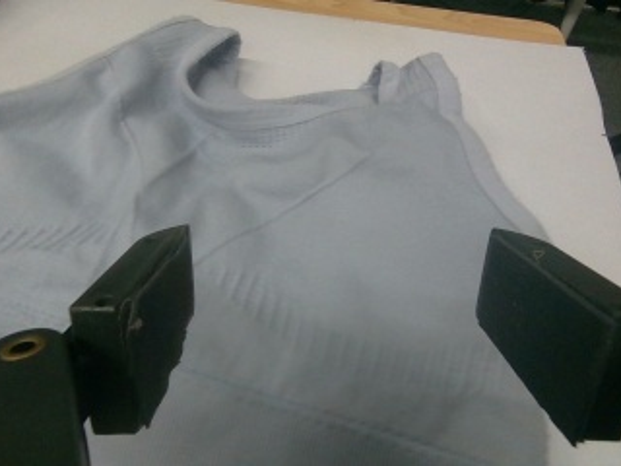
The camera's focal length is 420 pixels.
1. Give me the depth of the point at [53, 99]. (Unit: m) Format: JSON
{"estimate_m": 0.257}
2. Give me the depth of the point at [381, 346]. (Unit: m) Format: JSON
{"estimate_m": 0.191}
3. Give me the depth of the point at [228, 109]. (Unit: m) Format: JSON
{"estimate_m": 0.270}
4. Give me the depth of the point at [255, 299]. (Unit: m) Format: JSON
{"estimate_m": 0.205}
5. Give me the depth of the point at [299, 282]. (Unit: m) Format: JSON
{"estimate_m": 0.212}
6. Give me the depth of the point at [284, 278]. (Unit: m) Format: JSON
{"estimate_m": 0.214}
